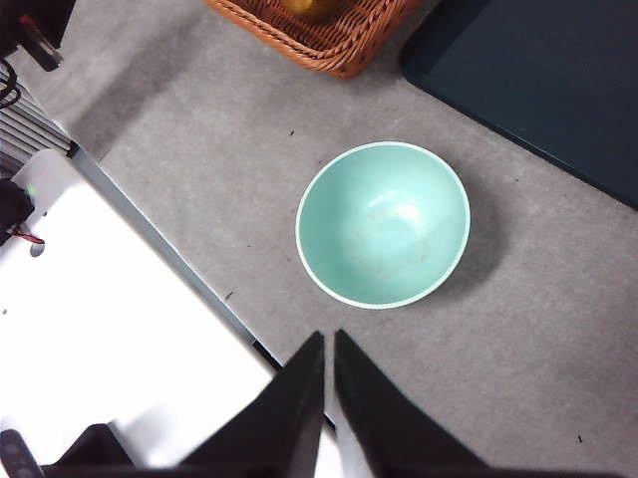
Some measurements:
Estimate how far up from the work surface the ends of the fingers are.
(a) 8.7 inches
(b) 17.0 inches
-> a
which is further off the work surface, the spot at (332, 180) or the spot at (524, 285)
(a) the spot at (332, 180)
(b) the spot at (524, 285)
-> a
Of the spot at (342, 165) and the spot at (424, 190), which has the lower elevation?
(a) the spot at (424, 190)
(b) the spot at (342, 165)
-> a
